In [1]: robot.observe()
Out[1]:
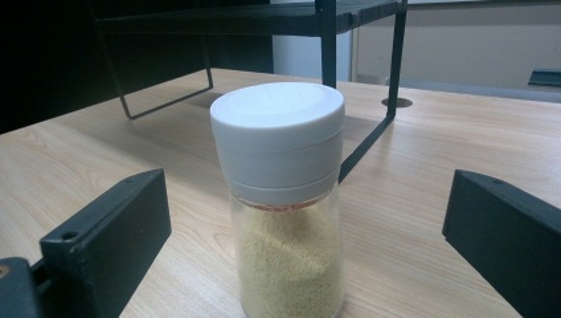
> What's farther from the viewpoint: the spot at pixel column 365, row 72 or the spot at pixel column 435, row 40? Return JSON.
{"value": "spot at pixel column 365, row 72"}
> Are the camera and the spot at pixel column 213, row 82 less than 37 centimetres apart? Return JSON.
{"value": false}
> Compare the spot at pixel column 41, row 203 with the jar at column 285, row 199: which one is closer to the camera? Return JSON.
{"value": "jar at column 285, row 199"}
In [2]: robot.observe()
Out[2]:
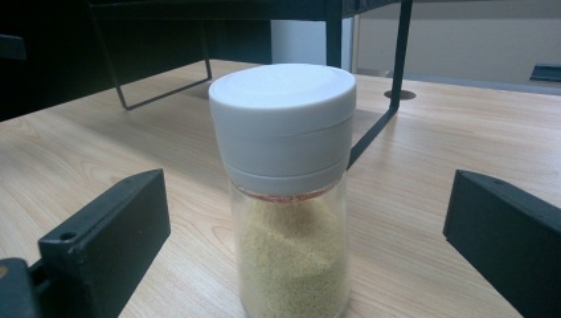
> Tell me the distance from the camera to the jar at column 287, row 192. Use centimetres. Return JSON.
{"value_cm": 11.2}
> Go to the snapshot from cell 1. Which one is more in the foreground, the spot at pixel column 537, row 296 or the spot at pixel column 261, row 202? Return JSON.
{"value": "spot at pixel column 537, row 296"}
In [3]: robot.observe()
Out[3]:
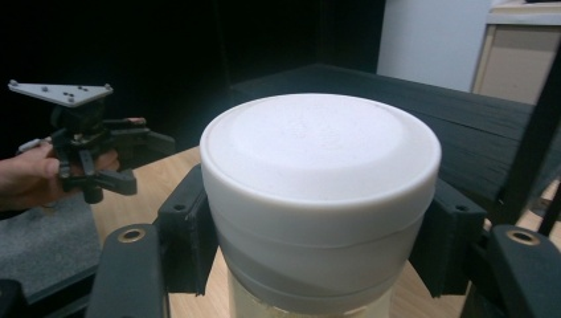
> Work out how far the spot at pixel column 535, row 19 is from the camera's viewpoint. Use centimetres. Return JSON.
{"value_cm": 109.6}
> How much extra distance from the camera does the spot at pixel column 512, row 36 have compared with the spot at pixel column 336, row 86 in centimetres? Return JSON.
{"value_cm": 75.7}
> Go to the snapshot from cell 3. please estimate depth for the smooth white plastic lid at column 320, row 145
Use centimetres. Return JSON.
{"value_cm": 5.7}
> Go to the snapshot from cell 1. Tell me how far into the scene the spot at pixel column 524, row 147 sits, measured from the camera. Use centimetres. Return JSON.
{"value_cm": 35.9}
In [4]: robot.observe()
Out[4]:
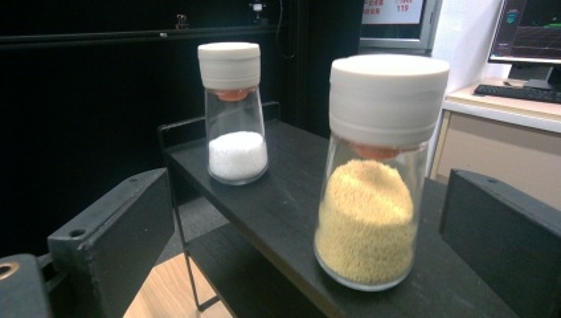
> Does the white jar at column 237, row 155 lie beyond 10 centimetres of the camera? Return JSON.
{"value": true}
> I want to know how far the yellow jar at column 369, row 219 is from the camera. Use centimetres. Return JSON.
{"value_cm": 17.6}
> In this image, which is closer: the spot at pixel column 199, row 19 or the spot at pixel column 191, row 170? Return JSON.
{"value": "spot at pixel column 191, row 170"}
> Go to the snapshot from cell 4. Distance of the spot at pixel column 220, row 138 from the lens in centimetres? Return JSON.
{"value_cm": 30.6}
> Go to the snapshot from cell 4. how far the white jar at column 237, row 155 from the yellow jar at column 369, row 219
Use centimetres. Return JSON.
{"value_cm": 17.2}
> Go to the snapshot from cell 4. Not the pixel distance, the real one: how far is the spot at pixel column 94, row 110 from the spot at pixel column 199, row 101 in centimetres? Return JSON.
{"value_cm": 45.0}
